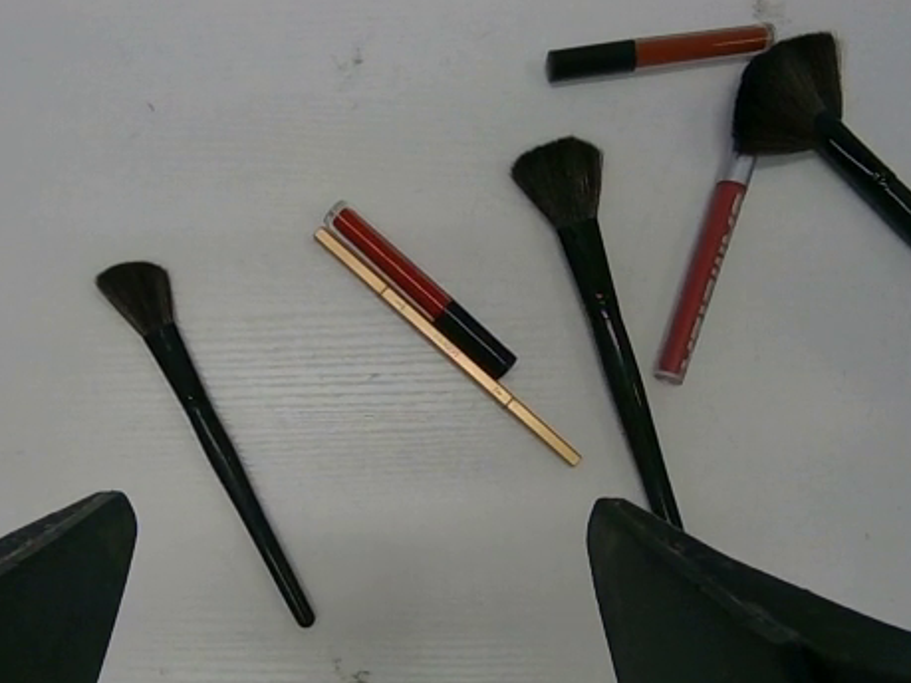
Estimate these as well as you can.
What about the red pencil located at (421, 290), within 4 inches of the jaw tips?
Answer:
nope
What about the orange tube located at (665, 52), within 21 inches of the jaw tips?
Answer:
yep
What about the tan pencil located at (451, 350), within 18 inches of the jaw tips?
Answer:
yep
What about the small black brush located at (215, 453), within 3.1 inches of the jaw tips?
Answer:
nope
What about the fan brush located at (788, 96), within 20 inches of the jaw tips?
Answer:
yep
What about the red tube located at (705, 271), within 23 inches of the jaw tips?
Answer:
yep
